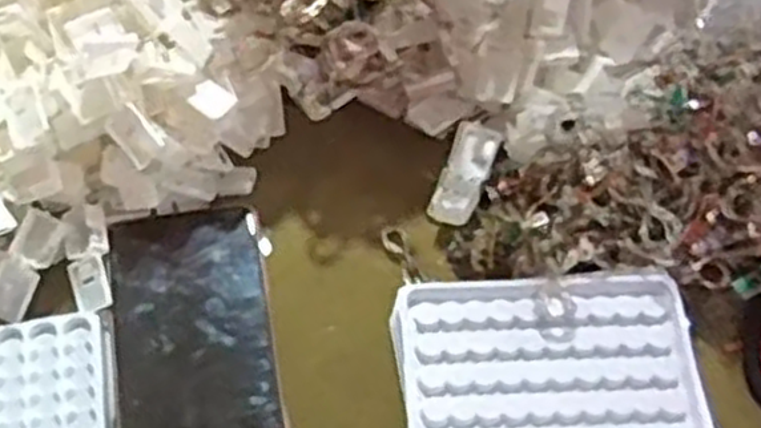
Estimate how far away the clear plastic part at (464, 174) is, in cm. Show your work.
Endpoints: (484, 124), (444, 225)
True size ≈ 5.6 cm
Size in the image = √((484 − 444)² + (225 − 124)²) = 109 px
Focal length ≈ 930 px
Distance = focal length × true size / size in the image = 930 × 5.6 / 109 = 47.8 cm
